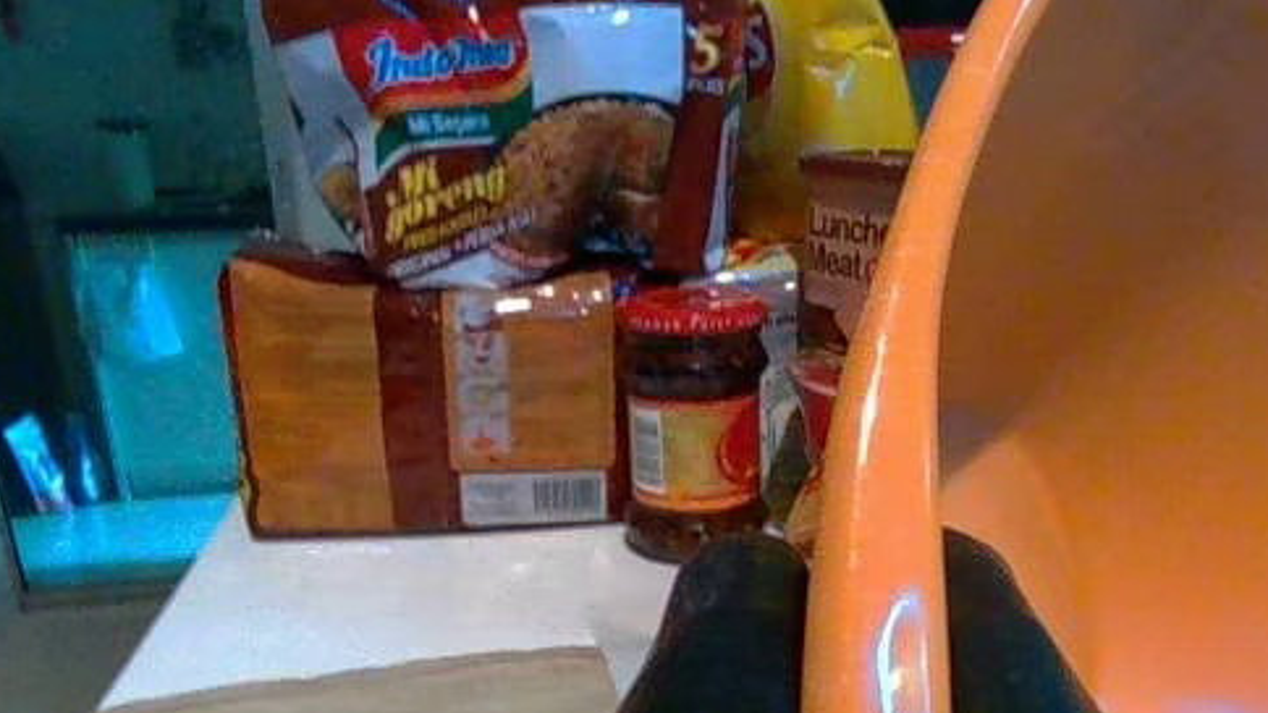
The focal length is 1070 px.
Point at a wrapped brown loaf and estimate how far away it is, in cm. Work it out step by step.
Pixel: (415, 404)
Endpoints: (234, 394), (617, 380)
Span in pixels = √((617 - 234)² + (394 - 380)²) = 383 px
Physical span ≈ 15.8 cm
Depth = focal length · physical span / span in pixels = 1070 · 15.8 / 383 = 44.1 cm
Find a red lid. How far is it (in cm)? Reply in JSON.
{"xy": [692, 313], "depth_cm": 42.0}
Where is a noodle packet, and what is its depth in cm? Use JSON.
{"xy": [522, 87], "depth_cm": 41.6}
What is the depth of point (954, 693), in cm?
6.7
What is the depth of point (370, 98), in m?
0.41
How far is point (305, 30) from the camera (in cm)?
41.2
